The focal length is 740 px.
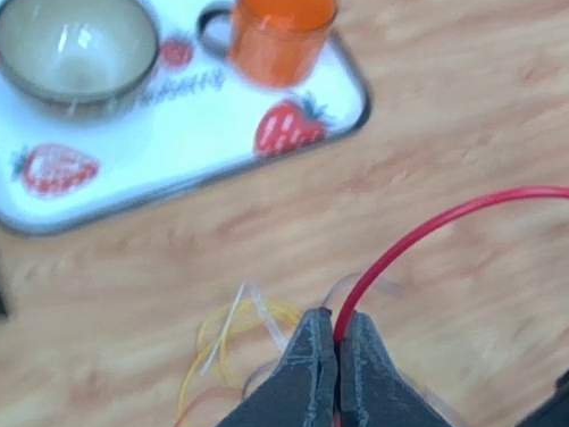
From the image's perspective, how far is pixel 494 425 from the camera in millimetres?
603

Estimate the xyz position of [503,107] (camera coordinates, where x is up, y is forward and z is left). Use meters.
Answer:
(0.110, 0.754, -0.229)

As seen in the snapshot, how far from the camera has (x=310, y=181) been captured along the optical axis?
2.208 ft

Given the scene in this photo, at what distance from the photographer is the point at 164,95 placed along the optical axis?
680 mm

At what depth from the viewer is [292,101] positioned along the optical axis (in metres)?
0.703

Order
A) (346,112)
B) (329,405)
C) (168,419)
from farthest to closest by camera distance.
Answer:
(346,112) → (168,419) → (329,405)

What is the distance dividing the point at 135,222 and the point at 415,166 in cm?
26.5

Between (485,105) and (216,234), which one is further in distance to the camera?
(485,105)

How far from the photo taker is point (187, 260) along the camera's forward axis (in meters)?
0.619

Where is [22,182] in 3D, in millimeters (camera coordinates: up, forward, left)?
(25, 619, 212)

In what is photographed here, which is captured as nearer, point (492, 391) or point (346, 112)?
point (492, 391)

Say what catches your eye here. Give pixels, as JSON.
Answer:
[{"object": "red cable", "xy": [493, 199]}]

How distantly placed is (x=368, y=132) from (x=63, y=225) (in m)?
0.291

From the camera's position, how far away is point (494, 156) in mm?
724

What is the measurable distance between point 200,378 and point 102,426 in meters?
0.079

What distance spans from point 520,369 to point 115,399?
34.1cm

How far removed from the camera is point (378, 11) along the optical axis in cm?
77.8

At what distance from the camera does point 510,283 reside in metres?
0.664
